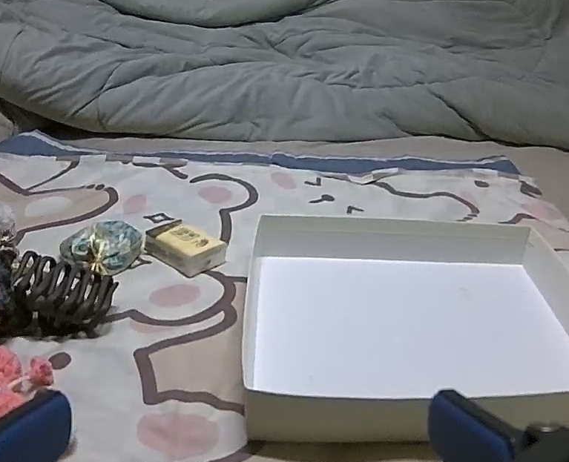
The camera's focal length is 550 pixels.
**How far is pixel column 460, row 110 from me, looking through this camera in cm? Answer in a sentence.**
Looking through the camera, pixel column 460, row 110 is about 99.7 cm away.

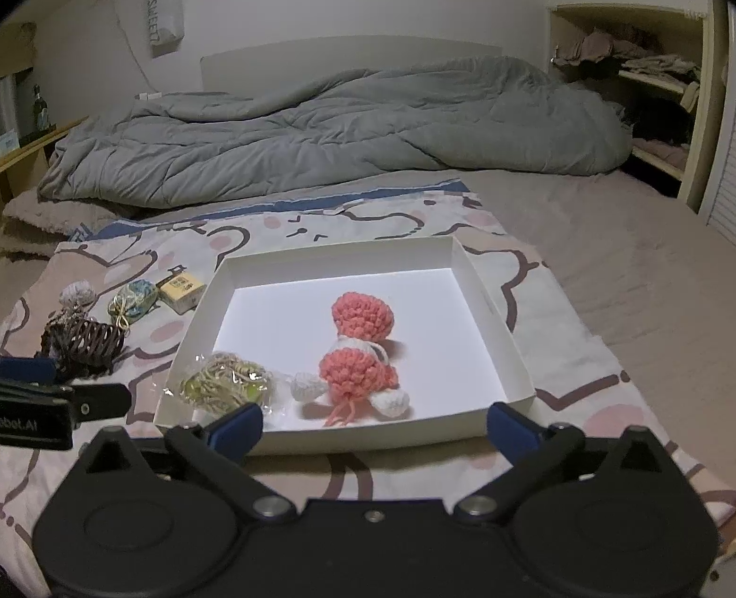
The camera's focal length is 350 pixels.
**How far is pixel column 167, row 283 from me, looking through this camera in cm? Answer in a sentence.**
Looking through the camera, pixel column 167, row 283 is about 44.7 cm away.

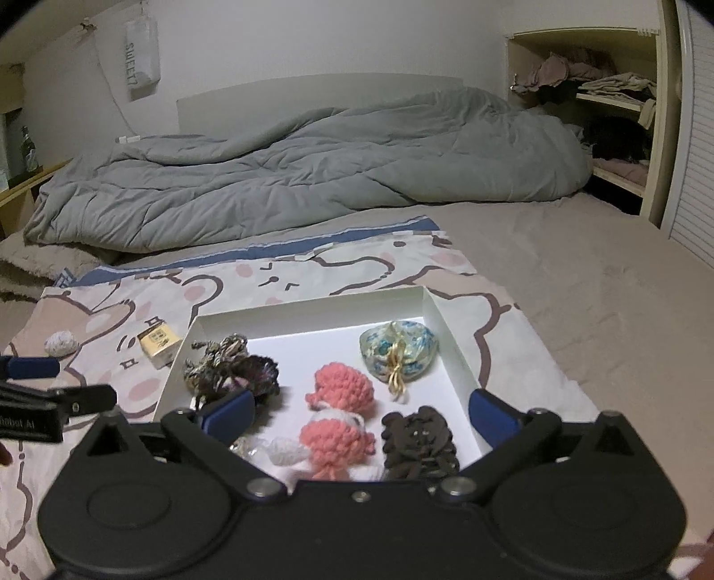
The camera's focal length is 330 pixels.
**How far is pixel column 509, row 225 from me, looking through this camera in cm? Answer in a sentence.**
Looking through the camera, pixel column 509, row 225 is about 71.7 cm away.

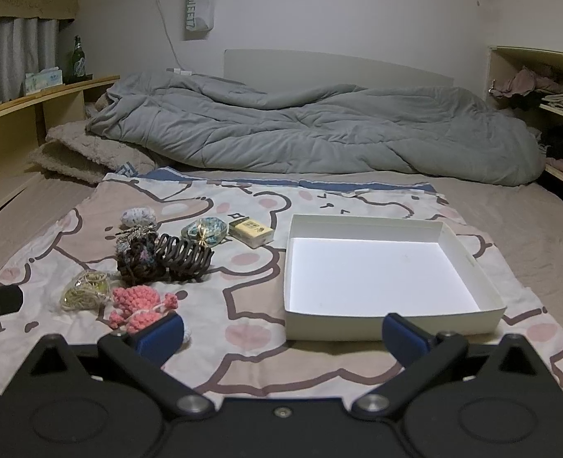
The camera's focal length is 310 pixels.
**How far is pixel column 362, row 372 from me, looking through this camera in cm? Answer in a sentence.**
Looking through the camera, pixel column 362, row 372 is about 31.9 cm away.

